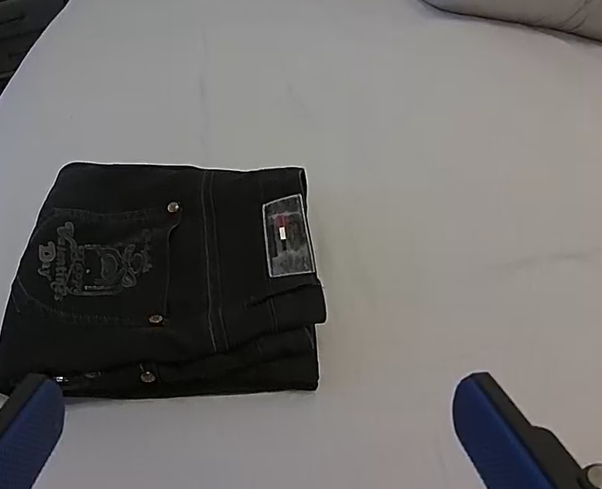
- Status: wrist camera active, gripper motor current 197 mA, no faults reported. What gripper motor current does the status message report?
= The reported gripper motor current is 197 mA.
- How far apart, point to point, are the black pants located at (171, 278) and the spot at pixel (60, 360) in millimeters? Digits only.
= 93
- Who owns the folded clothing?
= I can't tell from the photo who owns it.
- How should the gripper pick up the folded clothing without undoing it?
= Grip all the folded layers together and lift slowly, keeping the stack level.
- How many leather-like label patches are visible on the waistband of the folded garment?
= There is one patch on the waistband.
